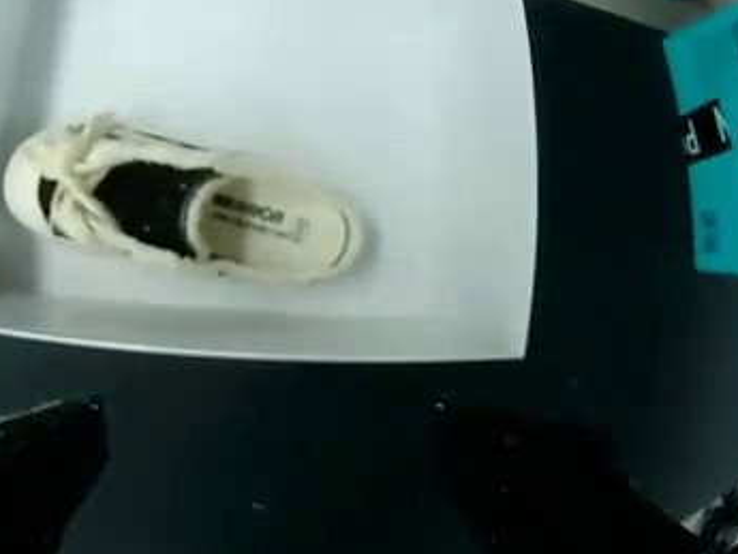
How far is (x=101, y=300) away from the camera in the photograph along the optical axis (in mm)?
303

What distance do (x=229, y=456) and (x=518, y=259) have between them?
0.267m

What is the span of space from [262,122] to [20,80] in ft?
0.720

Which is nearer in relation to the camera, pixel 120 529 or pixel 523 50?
pixel 523 50

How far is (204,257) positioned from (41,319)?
10.5cm

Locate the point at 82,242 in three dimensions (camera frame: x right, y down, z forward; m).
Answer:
(-0.178, -0.020, 0.242)

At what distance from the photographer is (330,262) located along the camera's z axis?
315 mm

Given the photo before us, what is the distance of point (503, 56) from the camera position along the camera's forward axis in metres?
0.248

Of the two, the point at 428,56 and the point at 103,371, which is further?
the point at 428,56

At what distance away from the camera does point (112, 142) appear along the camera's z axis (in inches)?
9.28

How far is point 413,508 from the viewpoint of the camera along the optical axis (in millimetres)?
385

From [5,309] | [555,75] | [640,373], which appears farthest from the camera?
[640,373]

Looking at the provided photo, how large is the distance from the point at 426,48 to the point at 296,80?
119mm

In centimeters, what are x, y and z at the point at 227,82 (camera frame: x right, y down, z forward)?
(-10.5, -15.2, 31.6)

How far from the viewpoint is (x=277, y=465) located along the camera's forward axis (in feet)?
1.150

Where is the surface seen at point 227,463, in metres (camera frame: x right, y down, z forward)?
(-0.110, 0.157, 0.340)

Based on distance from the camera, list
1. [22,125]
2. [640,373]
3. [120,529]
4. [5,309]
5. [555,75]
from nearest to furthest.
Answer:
[5,309], [22,125], [120,529], [555,75], [640,373]

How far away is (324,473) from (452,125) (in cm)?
30.0

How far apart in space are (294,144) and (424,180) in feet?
0.355

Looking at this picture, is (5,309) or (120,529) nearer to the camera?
(5,309)

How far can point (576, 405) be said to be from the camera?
0.421m

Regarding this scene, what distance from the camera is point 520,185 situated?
0.241m

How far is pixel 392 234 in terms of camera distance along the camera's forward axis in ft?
1.168
